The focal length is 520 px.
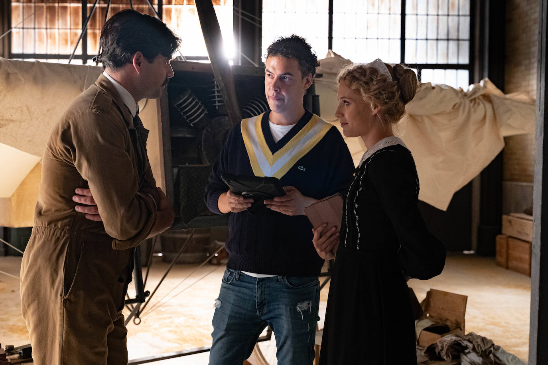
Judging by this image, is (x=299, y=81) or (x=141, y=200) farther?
(x=299, y=81)

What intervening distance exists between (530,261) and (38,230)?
6476mm

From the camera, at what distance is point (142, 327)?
458cm

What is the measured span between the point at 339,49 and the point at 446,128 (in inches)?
160

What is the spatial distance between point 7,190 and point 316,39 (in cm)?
537

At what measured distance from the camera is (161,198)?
65.5 inches

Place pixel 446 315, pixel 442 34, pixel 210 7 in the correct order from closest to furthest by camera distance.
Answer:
pixel 210 7, pixel 446 315, pixel 442 34

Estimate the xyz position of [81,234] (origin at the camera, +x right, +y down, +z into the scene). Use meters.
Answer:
(-0.54, 0.15, 1.45)

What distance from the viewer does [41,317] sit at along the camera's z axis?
146 cm

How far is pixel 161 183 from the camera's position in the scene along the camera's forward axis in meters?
2.69

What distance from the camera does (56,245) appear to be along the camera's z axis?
1.44m

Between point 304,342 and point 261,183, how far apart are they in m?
0.55

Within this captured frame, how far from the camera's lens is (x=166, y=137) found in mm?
2490

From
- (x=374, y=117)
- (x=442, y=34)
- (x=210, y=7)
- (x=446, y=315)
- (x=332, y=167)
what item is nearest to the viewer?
(x=374, y=117)

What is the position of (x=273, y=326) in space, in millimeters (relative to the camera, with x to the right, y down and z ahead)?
(-1, 480, 1725)

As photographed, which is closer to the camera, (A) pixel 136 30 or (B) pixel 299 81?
(A) pixel 136 30

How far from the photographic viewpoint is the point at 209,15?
2363 millimetres

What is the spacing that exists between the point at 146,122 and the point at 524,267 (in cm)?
556

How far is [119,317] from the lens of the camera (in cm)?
160

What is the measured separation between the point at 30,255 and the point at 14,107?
1.54 meters

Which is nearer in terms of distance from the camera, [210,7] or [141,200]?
[141,200]

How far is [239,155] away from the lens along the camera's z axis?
1835mm

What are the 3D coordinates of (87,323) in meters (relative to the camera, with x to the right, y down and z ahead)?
(-0.52, 0.40, 1.45)
